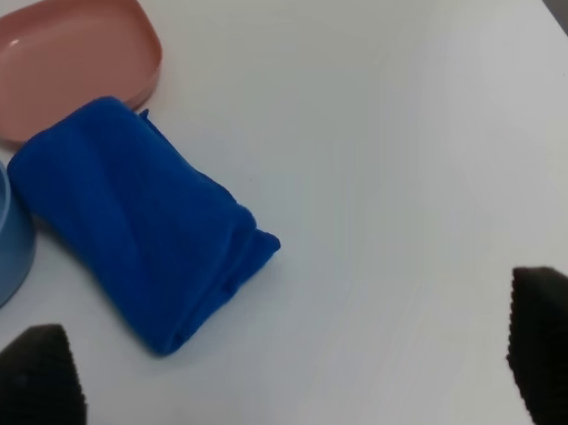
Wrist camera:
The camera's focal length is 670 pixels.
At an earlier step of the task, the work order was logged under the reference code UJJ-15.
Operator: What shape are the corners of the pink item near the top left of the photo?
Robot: The corners of the pink item are rounded.
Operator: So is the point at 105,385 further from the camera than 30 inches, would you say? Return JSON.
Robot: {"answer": false}
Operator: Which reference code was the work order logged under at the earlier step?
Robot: The work order was logged under the reference code UJJ-15.
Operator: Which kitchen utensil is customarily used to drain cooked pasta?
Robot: A colander
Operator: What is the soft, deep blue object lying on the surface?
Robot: It is a folded cloth, such as a towel.
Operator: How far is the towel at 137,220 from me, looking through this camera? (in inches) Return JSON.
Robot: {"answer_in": 14.7}
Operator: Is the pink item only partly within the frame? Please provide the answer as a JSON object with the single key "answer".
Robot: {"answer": "yes"}
